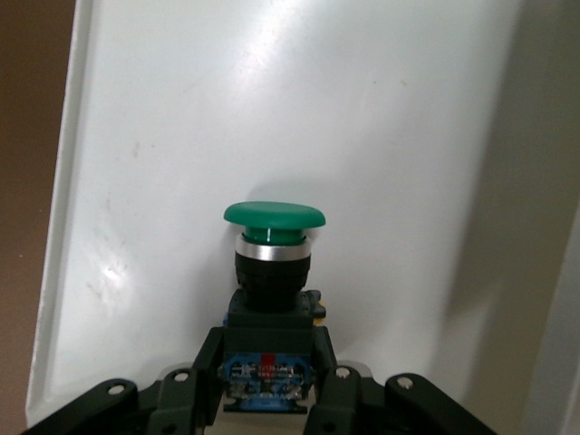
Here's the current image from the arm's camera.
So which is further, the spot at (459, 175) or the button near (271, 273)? The spot at (459, 175) is further.
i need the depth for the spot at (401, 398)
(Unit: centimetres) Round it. The spot at (401, 398) sits about 10 cm away.
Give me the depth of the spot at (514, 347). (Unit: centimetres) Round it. 17 cm from the camera.
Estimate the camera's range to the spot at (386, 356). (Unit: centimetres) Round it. Close to 17 cm.
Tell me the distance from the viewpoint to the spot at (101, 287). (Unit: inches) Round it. Looks like 6 in.
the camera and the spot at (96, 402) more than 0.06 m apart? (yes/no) yes
